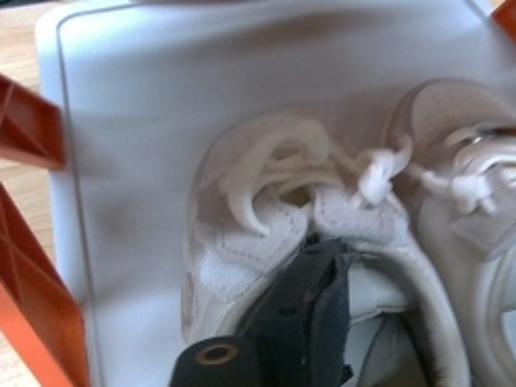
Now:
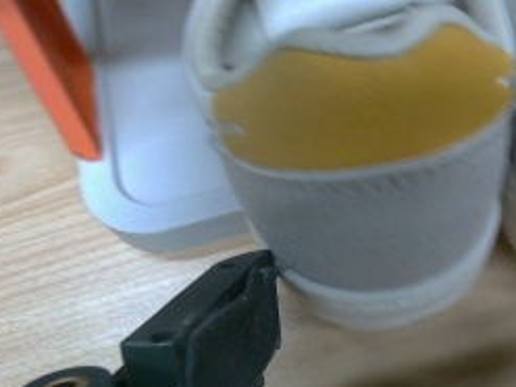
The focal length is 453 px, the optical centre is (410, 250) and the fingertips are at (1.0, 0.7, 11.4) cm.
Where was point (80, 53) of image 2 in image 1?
[71, 304]
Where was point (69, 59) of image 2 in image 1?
[59, 312]
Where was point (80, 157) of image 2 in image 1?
out of view
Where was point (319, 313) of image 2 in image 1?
out of view
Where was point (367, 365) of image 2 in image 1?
out of view
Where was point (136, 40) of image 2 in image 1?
[123, 278]
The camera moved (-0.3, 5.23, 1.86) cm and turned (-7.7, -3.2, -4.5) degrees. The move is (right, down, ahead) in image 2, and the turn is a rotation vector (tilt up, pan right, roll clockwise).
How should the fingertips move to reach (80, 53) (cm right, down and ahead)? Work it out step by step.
Match in image 1: (71, 304)
Lens distortion: small
Without the rotation = (71, 304) rotated by (7.7, 3.2, 4.5) degrees = (109, 217)
Disparity in y = 217 - 53 = 164 px
Pixels from centre = 217 - 250 = -33 px
Depth = (focal length × move down - pixels from centre × move ahead) / disparity = (453 × 5.23 - (-33) × 1.86) / 164 = (2369.19 - (-61.38)) / 164 = 2430.57 / 164 = 14.8 cm
Right of the camera = (x - centre x) × depth / focal length = (80 - 410) × 14.8 / 453 = -10.8 cm
Down from the camera = (y - centre y) × depth / focal length = (53 - 250) × 14.8 / 453 = -6.4 cm
From the fingertips = (right, down, depth) - fingertips = (-10.8, -6.4, 14.8) - (1.0, 0.7, 11.4) = (-11.8, -7.1, 3.4) cm
If I closed now, would that point be between the fingertips? no
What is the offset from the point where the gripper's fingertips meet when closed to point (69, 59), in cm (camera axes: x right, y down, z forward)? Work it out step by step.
Match in image 1: (59, 312)
Lens distortion: small
Without the rotation = (59, 312) rotated by (7.7, 3.2, 4.5) degrees = (98, 224)
Disparity in y = 224 - 59 = 165 px
Pixels from centre = 224 - 250 = -26 px
Depth = (focal length × move down - pixels from centre × move ahead) / disparity = (453 × 5.23 - (-26) × 1.86) / 165 = (2369.19 - (-48.36)) / 165 = 2417.55 / 165 = 14.7 cm
Right of the camera ≈ -11.2 cm
Down from the camera ≈ -6.3 cm
From the fingertips = (right, down, depth) - fingertips = (-11.2, -6.3, 14.7) - (1.0, 0.7, 11.4) = (-12.2, -7.0, 3.3) cm
If I closed now, would that point be between the fingertips? no
